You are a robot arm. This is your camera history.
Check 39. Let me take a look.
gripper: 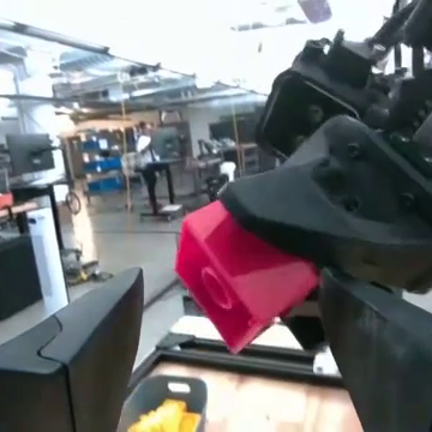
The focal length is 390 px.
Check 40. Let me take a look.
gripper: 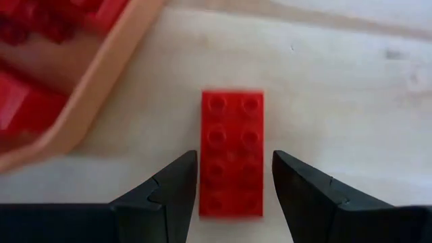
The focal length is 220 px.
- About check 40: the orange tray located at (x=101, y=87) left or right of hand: left
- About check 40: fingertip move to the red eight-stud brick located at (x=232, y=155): 2 mm to the left; 1 mm up; 5 mm forward
